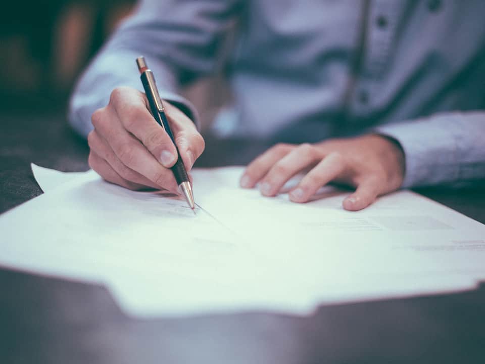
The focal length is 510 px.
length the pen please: 133 mm.
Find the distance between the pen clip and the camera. 420 mm.
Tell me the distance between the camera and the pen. 410 mm.
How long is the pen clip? 37 mm.
